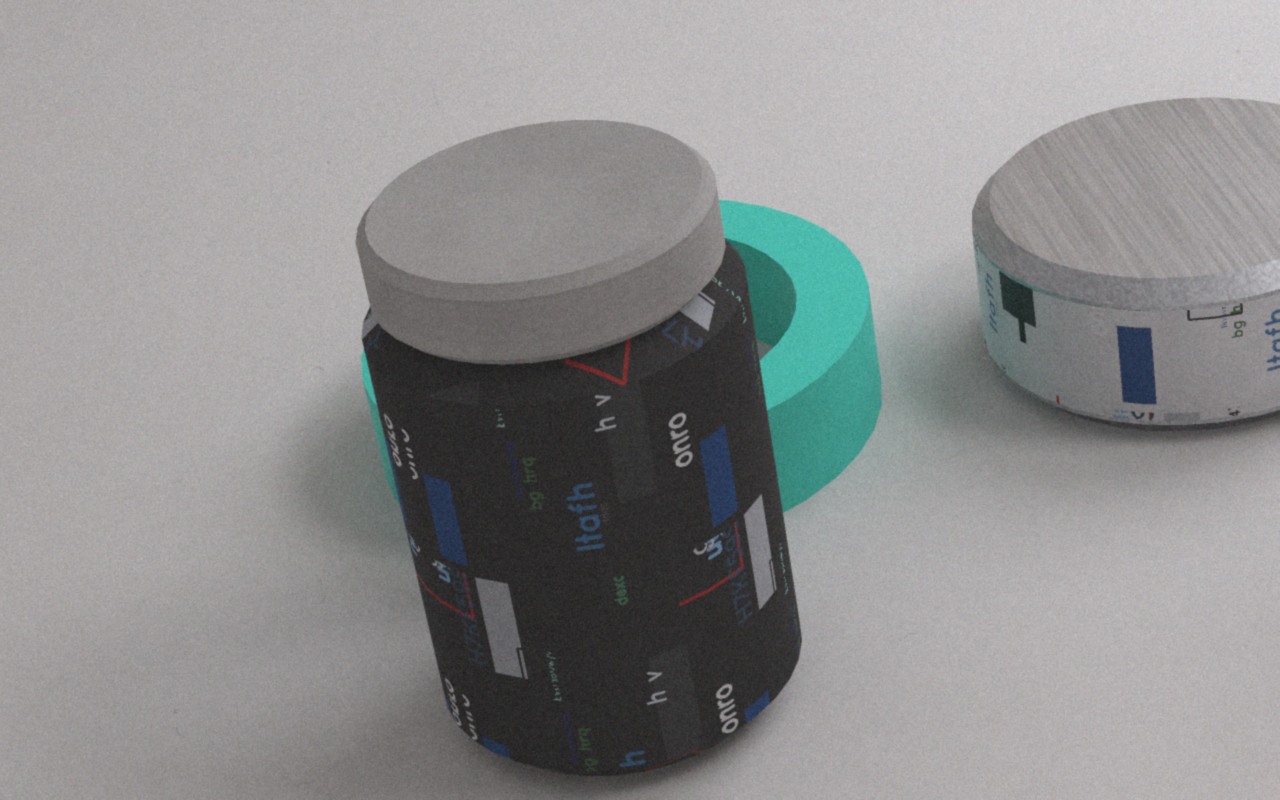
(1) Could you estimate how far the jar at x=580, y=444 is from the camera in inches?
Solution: 19.1
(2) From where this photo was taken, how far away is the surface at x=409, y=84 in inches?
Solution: 31.2
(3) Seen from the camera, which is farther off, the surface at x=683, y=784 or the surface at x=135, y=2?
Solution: surface at x=135, y=2
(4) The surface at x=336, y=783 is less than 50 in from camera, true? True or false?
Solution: true
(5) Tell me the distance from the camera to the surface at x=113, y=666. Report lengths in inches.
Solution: 22.8
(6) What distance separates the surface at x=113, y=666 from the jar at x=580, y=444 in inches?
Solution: 5.5
